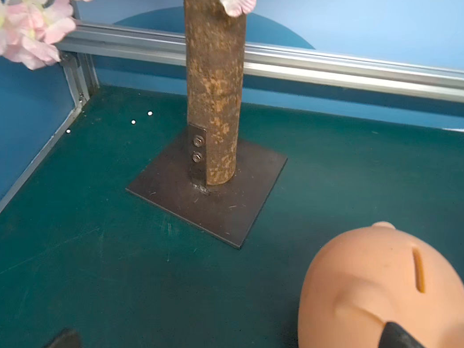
The peach piggy bank at [377, 277] is fixed in place; which horizontal direction should the metal base plate at [221, 209] be shifted to reach it?
right
Does moving the metal base plate at [221, 209] to where the peach piggy bank at [377, 277] is mean moving it farther from the camera or closer to the camera?
closer
